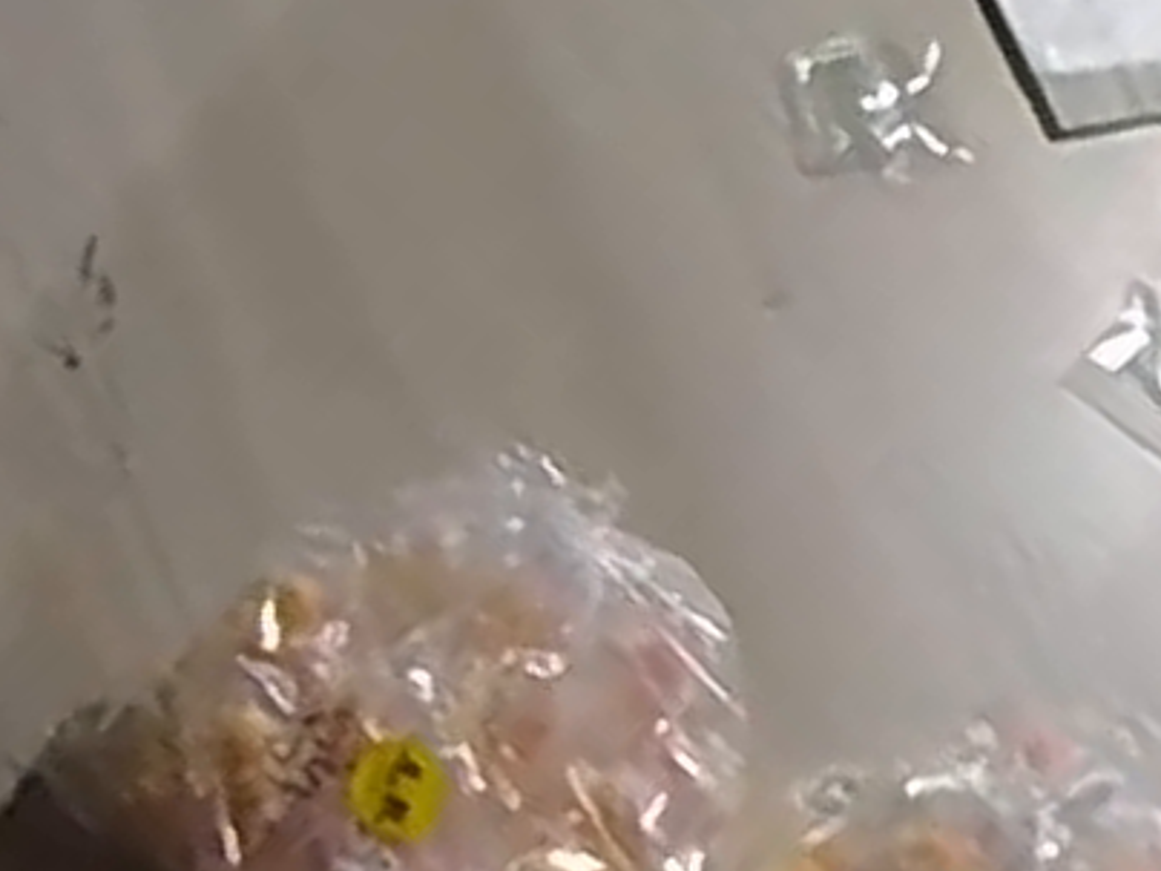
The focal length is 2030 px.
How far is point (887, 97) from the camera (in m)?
0.91
